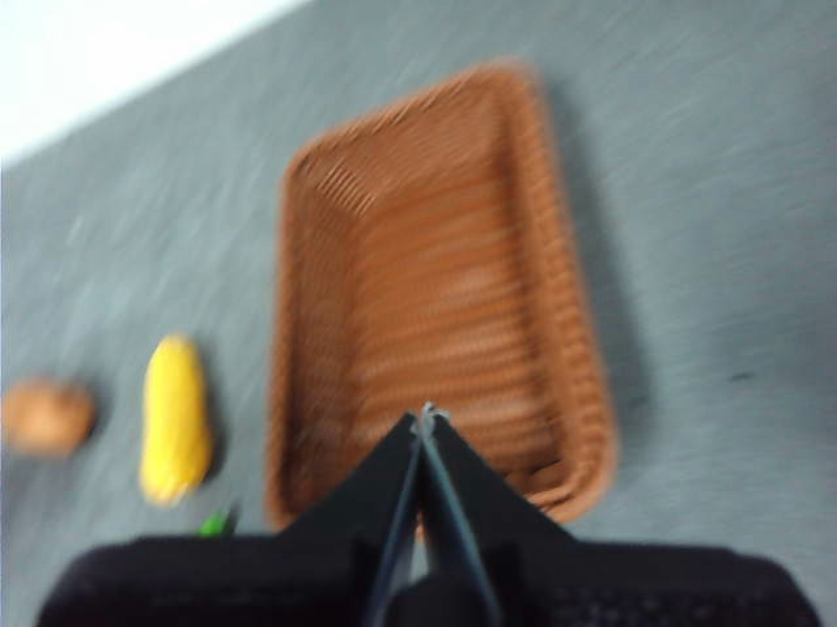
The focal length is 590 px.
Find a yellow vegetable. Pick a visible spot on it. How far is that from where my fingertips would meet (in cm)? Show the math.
Where the fingertips would meet: at (428, 425), depth: about 13.4 cm
Yellow vegetable: at (177, 416), depth: about 43.4 cm
Forward = object depth - fingertip depth = 43.4 - 13.4 = 30.0 cm
Right of the fingertips: about -18.4 cm
Down from the fingertips: about 5.1 cm
Total distance = sqrt(forward^2 + right^2 + down^2) = sqrt(30.0^2 + (-18.4)^2 + 5.1^2) = 35.6 cm
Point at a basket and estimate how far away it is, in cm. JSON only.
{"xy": [438, 289], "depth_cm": 39.6}
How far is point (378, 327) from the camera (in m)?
0.404
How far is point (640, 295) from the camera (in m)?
0.352
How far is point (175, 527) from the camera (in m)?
0.435
